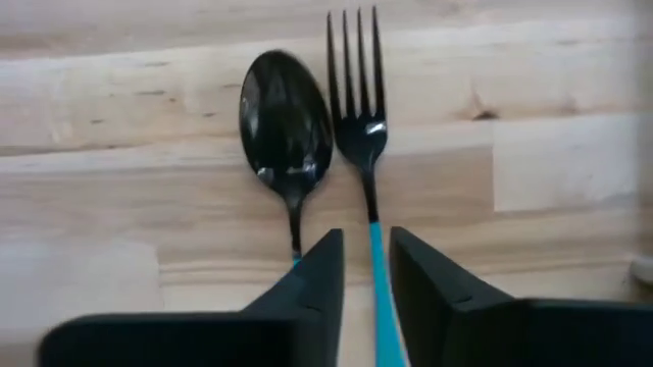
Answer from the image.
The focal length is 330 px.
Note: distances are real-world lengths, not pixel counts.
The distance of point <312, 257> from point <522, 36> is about 0.143 m.
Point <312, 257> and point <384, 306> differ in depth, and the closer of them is point <312, 257>.
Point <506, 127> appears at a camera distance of 0.157 m.
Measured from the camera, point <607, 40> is 0.149 m away.
